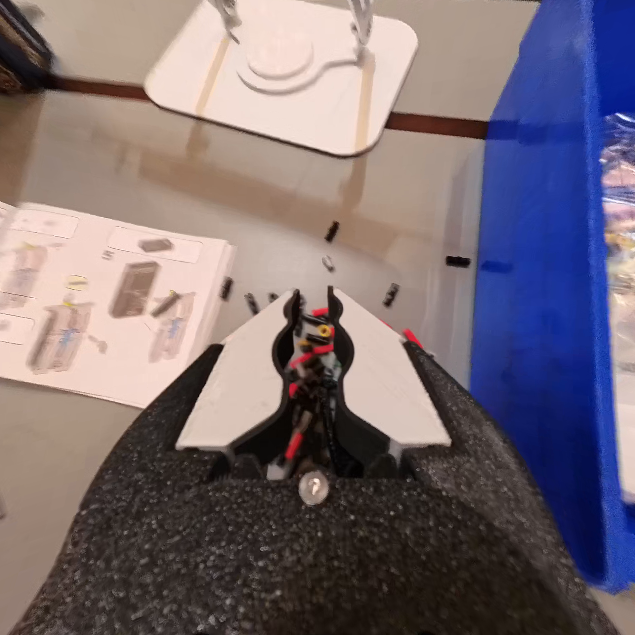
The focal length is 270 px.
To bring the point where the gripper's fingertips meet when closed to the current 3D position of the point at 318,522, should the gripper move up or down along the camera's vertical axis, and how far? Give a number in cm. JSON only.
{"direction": "down", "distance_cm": 5.1}

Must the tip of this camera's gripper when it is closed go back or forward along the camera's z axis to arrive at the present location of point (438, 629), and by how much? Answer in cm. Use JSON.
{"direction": "back", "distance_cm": 11.6}

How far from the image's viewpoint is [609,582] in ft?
0.20

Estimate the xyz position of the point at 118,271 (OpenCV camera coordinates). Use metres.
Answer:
(-0.148, -0.035, 0.199)

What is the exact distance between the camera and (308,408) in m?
0.17

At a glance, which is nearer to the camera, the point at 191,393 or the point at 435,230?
the point at 191,393

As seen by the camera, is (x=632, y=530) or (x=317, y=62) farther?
(x=317, y=62)

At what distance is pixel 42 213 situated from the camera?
0.20 metres

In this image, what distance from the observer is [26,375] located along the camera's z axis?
0.579 feet

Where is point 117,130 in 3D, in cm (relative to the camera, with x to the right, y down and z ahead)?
(-18.4, -17.2, 24.5)

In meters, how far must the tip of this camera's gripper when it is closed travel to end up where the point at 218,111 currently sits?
0.21

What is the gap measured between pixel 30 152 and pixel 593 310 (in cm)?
40.8

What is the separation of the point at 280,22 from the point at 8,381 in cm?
38.6

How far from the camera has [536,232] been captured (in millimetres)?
117

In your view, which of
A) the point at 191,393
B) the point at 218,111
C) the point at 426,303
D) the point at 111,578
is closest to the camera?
the point at 111,578

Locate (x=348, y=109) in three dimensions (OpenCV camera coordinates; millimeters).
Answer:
(27, -181, 233)

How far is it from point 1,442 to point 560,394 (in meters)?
0.31

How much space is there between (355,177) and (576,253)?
0.552 feet

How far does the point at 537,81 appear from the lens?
143mm

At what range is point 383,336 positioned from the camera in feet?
0.32

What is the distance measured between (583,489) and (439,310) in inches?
4.90

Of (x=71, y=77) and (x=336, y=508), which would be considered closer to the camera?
(x=336, y=508)

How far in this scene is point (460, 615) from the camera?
38mm

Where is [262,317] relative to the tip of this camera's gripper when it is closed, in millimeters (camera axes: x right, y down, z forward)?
(-22, 15, -44)

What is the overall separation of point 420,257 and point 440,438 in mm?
158

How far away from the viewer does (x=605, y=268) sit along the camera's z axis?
3.15 inches

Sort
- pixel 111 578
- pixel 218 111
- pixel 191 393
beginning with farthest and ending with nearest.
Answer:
1. pixel 218 111
2. pixel 191 393
3. pixel 111 578
